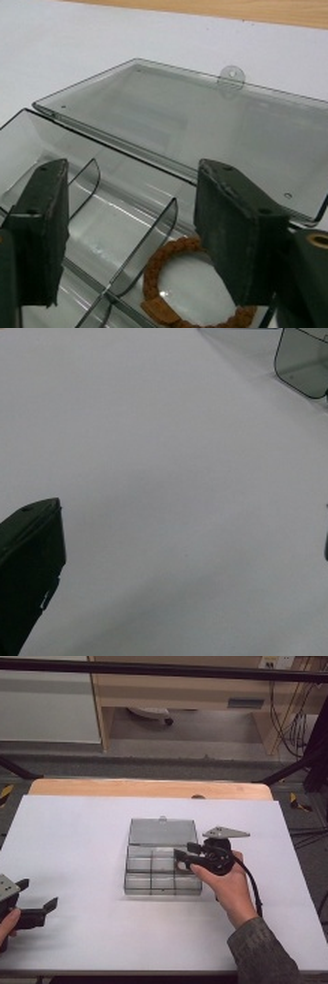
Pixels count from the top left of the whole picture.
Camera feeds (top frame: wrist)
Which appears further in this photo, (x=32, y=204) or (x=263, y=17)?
(x=263, y=17)

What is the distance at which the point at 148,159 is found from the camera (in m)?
0.168

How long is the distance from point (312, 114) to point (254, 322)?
0.141 metres

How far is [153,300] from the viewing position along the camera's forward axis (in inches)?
6.27

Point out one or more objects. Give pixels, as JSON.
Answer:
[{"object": "brown beaded bracelet", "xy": [195, 288]}]

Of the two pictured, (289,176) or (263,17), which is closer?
(289,176)

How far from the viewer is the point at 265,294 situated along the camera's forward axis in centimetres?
7.7

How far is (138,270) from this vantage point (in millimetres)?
171

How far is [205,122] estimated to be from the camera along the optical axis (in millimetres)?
242

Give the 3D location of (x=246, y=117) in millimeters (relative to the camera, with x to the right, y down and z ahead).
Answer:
(55, -32, 240)

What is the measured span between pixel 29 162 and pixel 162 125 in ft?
0.338

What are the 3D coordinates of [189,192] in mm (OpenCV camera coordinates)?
(11, 14, 163)

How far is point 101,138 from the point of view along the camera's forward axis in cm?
18.3

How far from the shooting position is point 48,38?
1.194ft

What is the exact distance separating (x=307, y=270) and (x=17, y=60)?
1.191 ft

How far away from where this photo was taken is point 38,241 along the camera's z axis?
6.9 cm

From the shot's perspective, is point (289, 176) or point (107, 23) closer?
point (289, 176)

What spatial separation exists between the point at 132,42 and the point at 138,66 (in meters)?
0.045
